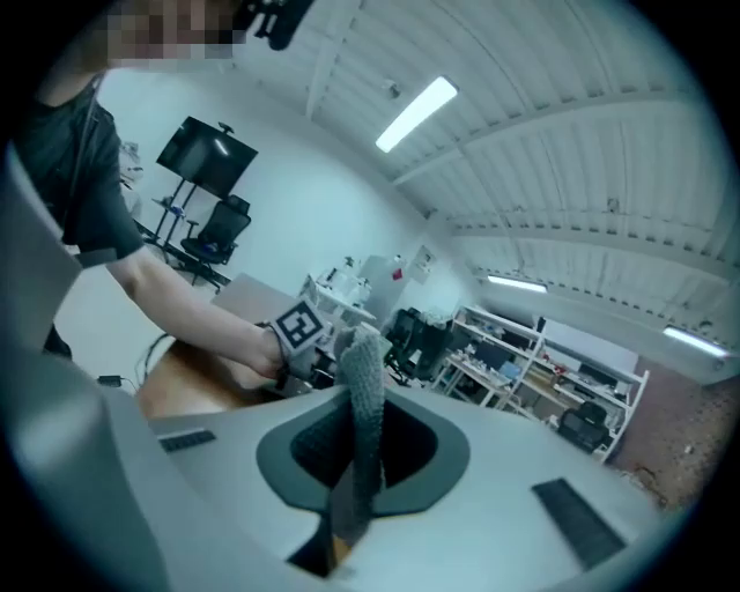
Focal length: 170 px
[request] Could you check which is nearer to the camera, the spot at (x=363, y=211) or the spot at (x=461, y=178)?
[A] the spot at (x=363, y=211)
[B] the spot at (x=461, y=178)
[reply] [B]
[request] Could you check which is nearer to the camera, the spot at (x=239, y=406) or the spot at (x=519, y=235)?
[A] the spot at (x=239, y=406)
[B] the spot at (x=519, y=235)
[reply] [A]
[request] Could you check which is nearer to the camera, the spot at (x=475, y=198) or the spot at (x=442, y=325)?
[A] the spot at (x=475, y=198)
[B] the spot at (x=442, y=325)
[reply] [B]
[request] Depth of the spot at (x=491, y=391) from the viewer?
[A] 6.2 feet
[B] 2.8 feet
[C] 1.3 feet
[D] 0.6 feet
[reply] [A]
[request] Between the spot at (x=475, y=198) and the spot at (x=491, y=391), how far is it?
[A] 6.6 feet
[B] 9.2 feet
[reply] [B]
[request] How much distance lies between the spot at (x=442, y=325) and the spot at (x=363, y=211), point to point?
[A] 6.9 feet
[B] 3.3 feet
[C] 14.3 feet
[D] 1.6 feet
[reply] [A]
